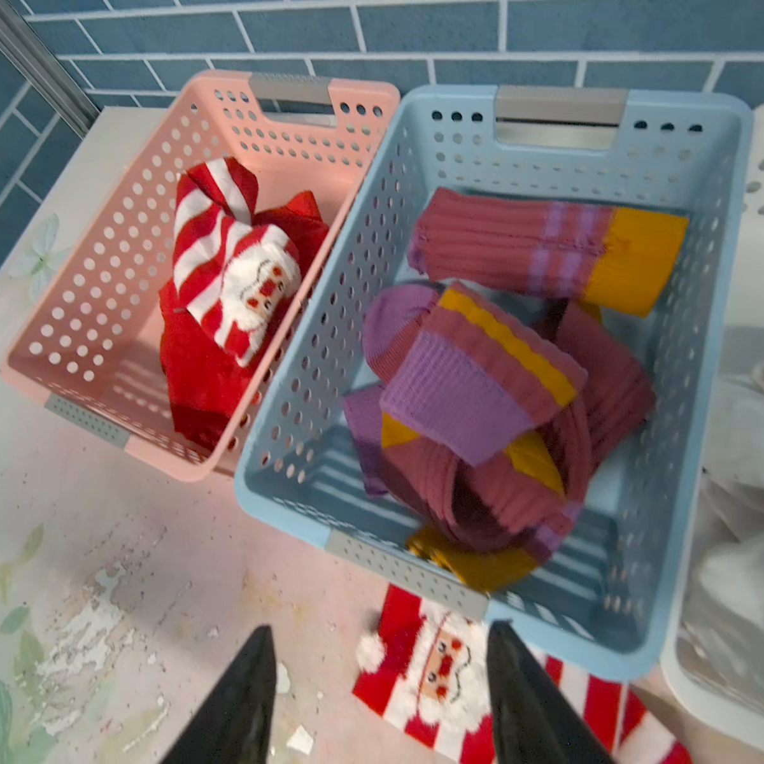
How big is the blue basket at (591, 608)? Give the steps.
Physical size ≈ 29.9 cm
Edges: (433, 598), (626, 92)
Size in the image = √((626 − 433)² + (598 − 92)²) = 542 px
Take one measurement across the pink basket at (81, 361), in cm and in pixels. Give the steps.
Physical size ≈ 29.9 cm
Edges: (107, 440), (271, 75)
Size in the image = √((271 − 107)² + (440 − 75)²) = 400 px
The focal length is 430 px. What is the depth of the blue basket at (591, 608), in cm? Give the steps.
Depth = focal length × physical size / size in the image = 430 × 29.9 / 542 = 23.7 cm
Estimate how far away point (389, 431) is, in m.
0.298
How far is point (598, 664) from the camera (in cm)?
17.2
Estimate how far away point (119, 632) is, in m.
0.315
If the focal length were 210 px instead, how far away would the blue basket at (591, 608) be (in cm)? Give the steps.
Depth = focal length × physical size / size in the image = 210 × 29.9 / 542 = 11.6 cm
